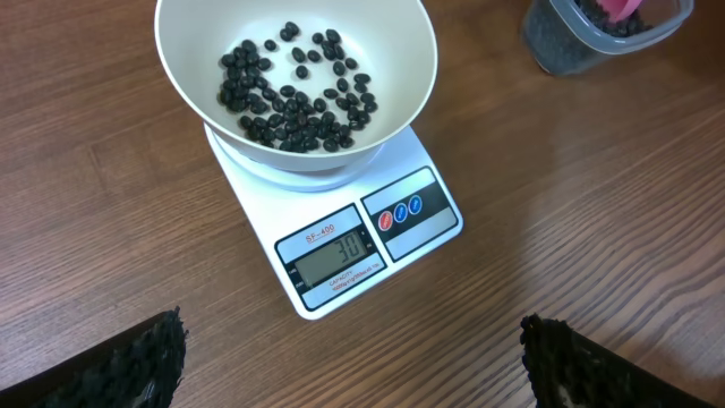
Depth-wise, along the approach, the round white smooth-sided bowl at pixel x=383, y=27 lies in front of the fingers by twenty-four centimetres.
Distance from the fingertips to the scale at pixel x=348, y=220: eighteen centimetres.
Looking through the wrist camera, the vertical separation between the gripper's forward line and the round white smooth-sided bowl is seven centimetres up.
